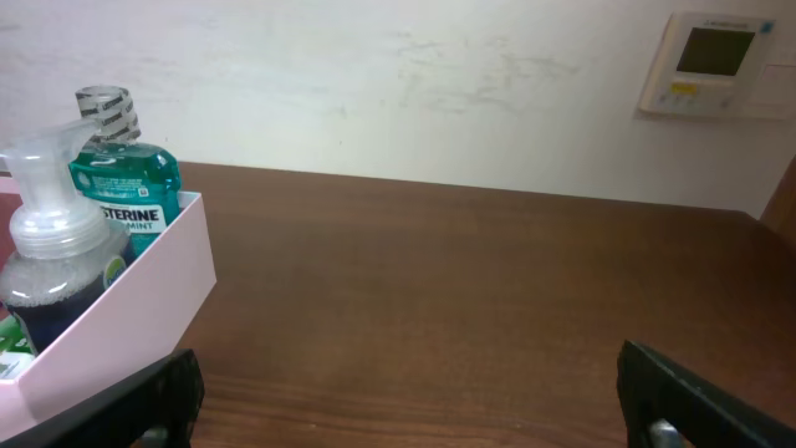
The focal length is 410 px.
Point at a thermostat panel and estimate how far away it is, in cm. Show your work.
Pixel: (709, 62)
Edges: (654, 61), (759, 70)
Size in the image = sqrt((759 - 654)^2 + (70 - 61)^2) = 105 px
Real size: about 13.8 cm
Depth = focal length * real size / size in the image = 410 * 13.8 / 105 = 53.9 cm
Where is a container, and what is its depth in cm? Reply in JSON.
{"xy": [137, 305], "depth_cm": 25.0}
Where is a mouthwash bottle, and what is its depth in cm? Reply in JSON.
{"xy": [122, 181], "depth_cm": 29.0}
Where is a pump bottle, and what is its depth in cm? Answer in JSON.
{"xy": [46, 254], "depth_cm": 21.5}
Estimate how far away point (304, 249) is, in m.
0.438
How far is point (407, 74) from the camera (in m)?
0.553
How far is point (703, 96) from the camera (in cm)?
54.2
